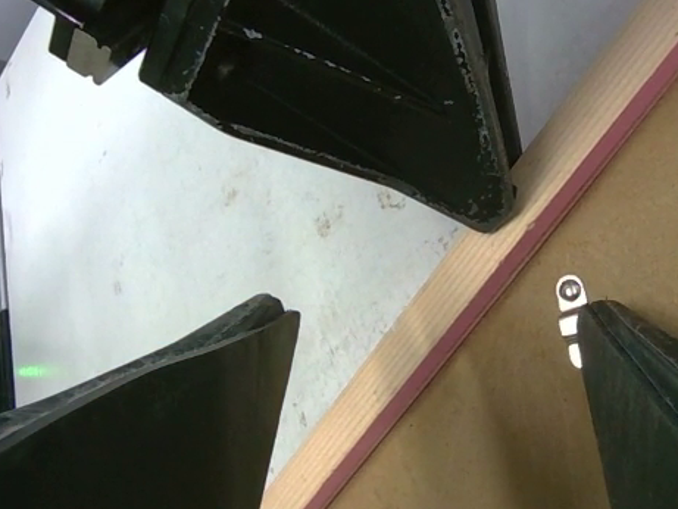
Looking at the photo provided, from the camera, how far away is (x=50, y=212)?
17.39 inches

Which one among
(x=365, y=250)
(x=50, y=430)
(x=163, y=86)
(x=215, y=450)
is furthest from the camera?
(x=365, y=250)

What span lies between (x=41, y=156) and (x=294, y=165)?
281mm

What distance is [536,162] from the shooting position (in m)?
0.15

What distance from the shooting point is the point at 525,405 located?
15.7cm

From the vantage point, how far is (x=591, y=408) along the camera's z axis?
135 mm

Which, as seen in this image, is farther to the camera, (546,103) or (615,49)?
(546,103)

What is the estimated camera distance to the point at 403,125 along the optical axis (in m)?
0.14

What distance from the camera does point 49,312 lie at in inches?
16.53

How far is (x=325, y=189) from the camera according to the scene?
242mm

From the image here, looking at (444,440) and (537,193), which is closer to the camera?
(537,193)

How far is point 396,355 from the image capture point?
0.18 m

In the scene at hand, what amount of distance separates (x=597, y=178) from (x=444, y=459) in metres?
0.09

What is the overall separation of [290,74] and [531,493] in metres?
0.11

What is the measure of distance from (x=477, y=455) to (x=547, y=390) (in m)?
0.03

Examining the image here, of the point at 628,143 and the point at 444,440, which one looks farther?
the point at 444,440

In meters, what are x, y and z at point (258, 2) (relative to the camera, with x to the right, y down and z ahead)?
(-0.015, -0.048, 0.123)

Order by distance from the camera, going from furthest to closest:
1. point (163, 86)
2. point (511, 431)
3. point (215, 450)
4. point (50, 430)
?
point (511, 431)
point (163, 86)
point (215, 450)
point (50, 430)

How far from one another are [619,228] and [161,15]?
0.11 m

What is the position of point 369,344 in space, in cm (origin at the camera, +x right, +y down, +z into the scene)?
(1.1, 3.0, 21.3)

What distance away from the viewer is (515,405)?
0.523ft

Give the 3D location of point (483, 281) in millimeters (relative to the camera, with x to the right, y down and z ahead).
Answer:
(37, 7, 161)

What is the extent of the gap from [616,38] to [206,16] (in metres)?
0.09
